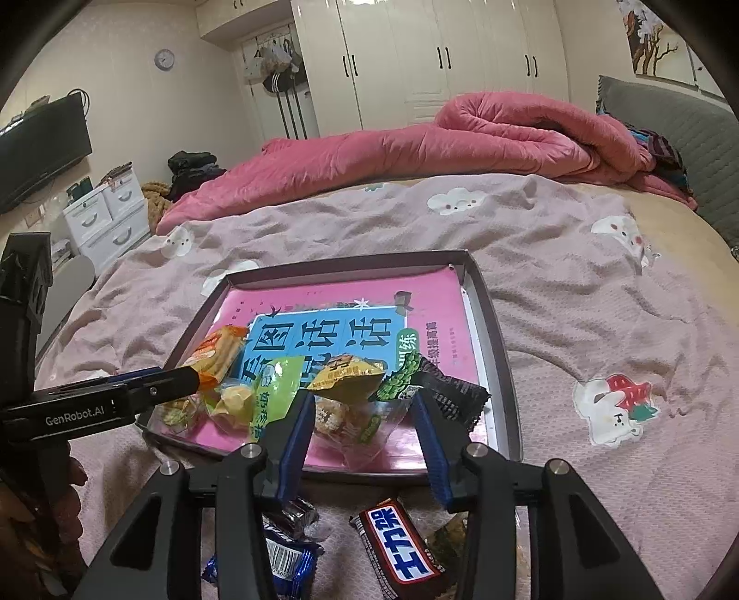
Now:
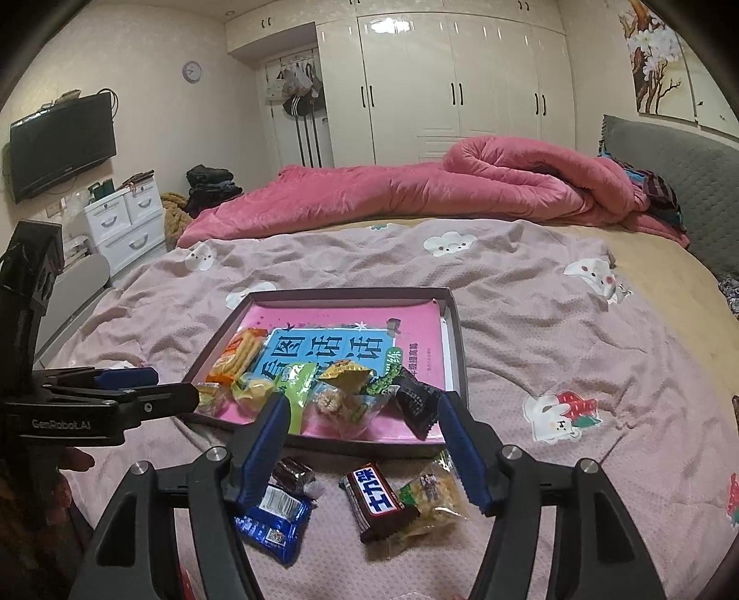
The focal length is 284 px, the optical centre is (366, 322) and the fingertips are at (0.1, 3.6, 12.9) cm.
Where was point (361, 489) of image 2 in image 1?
[381, 540]
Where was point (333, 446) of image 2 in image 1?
[337, 478]
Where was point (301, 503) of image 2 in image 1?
[303, 553]
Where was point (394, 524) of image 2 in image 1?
[430, 591]
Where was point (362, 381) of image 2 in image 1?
[371, 388]
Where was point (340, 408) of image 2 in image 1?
[342, 425]
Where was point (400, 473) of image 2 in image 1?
[430, 504]
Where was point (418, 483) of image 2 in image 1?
[459, 526]
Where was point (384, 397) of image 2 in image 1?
[402, 403]
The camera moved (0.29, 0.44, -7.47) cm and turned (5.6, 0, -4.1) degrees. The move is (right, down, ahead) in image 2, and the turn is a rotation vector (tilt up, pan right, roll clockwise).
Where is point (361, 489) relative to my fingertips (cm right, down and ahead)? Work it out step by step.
Same point in image 1: (381, 540)
Lens distortion: too large to triangulate
Depth by eye ≈ 17.8 cm
Right of the camera ≈ -0.4 cm
Down from the camera ≈ 11.9 cm
Offset = (right, down, depth) − fingertips = (-0.4, 11.9, 17.8) − (0.1, 3.6, 12.9) = (-0.5, 8.3, 4.9) cm
Between the fingers? no
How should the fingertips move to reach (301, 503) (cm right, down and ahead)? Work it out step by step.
Same point in image 1: (303, 553)
Lens distortion: too large to triangulate
Depth by eye ≈ 18.4 cm
Right of the camera ≈ -5.1 cm
Down from the camera ≈ 14.0 cm
Offset = (right, down, depth) − fingertips = (-5.1, 14.0, 18.4) − (0.1, 3.6, 12.9) = (-5.2, 10.4, 5.5) cm
Between the fingers? no
